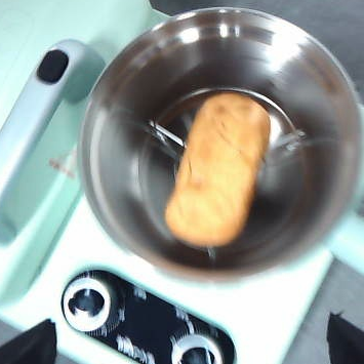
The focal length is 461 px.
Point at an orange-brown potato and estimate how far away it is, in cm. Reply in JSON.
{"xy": [220, 168], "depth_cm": 25.0}
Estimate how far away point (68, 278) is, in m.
0.336
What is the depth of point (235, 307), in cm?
32.4
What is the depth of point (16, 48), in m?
0.316
